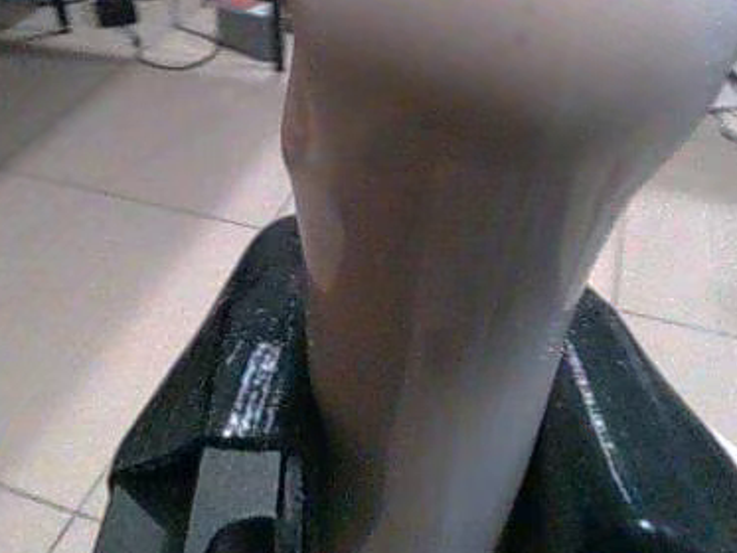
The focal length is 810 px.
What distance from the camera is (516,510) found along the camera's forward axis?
3.23 inches

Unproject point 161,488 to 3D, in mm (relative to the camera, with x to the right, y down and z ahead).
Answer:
(-16, 16, 61)

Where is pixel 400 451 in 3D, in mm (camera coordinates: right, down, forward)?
(2, 14, 64)

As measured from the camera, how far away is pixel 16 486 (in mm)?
911

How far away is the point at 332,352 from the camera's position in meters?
0.06

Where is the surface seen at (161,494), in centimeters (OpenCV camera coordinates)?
(-1.5, 1.6, 6.1)

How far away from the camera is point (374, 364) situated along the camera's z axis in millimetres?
62

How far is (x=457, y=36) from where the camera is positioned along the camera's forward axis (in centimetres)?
5.9

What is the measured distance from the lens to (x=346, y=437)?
0.214ft

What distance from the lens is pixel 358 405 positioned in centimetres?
6.4

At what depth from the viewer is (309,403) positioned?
66mm

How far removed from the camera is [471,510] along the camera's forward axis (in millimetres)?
69
